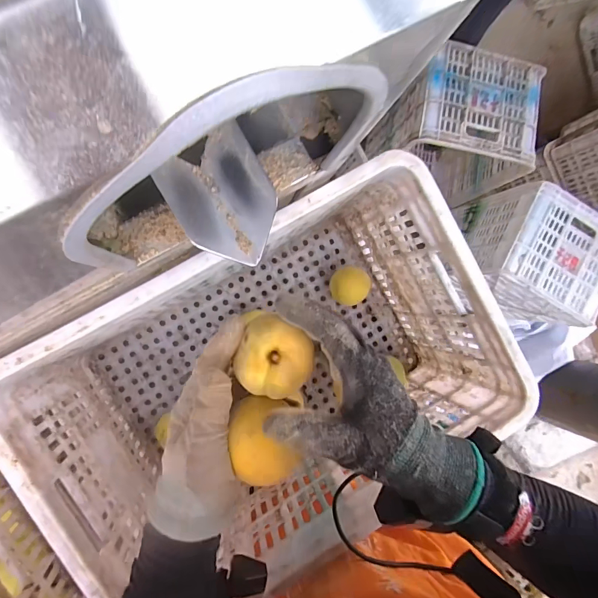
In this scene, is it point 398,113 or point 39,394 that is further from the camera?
point 398,113

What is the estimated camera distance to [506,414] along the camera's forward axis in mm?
481

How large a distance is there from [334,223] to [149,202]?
1.329ft

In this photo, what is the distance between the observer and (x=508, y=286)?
1153 mm

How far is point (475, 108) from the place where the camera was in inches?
40.66

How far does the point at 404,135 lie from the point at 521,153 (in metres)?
0.311

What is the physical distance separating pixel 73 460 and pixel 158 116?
46.6cm

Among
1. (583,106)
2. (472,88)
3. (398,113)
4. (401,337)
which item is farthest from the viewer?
(583,106)

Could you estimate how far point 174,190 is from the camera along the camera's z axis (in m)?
0.312

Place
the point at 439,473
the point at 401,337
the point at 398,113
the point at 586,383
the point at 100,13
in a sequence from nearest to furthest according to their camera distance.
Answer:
the point at 100,13 < the point at 439,473 < the point at 401,337 < the point at 398,113 < the point at 586,383

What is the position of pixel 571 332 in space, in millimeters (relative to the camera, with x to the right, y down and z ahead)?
(1122, 138, 1602)

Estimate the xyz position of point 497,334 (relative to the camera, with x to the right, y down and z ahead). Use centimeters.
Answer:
(23.8, 4.2, 46.8)

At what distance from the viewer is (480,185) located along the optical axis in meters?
1.305

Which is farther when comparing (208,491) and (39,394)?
(39,394)

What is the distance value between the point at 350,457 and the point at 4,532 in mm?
440

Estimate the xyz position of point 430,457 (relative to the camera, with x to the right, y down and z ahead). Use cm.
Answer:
(8.8, 10.6, 25.9)

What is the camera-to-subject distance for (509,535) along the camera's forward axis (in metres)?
0.279

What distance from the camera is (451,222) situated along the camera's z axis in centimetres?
44.8

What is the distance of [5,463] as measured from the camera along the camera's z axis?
371mm

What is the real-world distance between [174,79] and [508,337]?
456mm

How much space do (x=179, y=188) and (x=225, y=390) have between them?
16.5 centimetres

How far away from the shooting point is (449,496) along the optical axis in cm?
25.8

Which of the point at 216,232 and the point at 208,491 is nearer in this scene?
the point at 208,491
